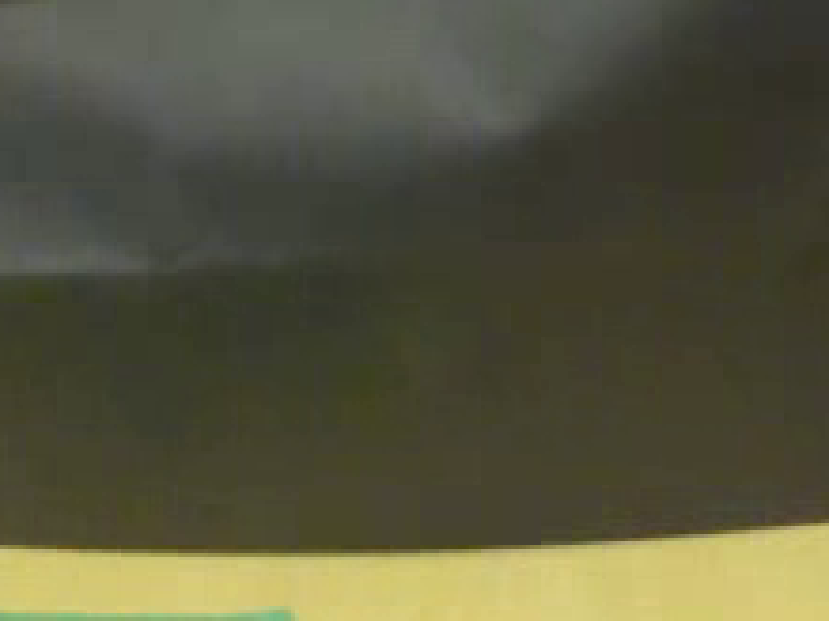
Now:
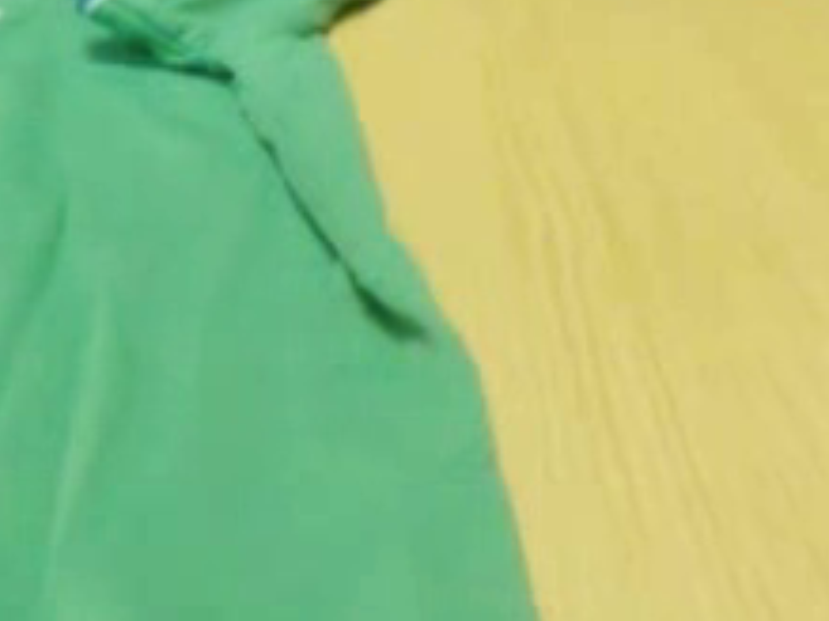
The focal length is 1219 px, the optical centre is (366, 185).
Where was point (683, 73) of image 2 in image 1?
out of view
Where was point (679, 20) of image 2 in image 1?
out of view
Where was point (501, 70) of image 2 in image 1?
out of view
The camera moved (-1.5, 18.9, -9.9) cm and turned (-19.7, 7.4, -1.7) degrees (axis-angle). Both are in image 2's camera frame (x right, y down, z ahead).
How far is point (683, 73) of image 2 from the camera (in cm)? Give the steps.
Match in image 1: out of view, so can't triangulate
Estimated depth ~ 43.3 cm
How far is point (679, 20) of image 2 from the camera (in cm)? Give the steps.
Match in image 1: out of view, so can't triangulate
Estimated depth ~ 49.8 cm
